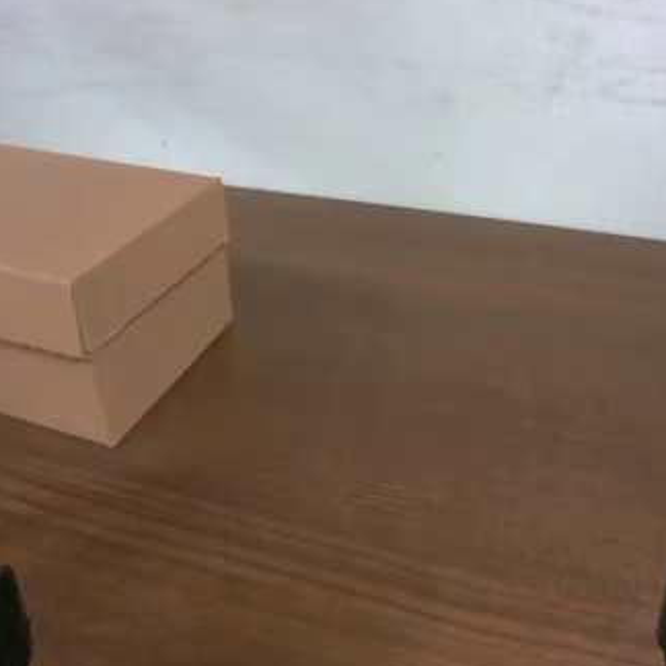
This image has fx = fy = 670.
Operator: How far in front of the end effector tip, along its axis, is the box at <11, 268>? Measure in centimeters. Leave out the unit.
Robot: 21.2
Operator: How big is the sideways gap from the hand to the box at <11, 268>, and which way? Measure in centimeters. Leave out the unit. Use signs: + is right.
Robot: -15.2
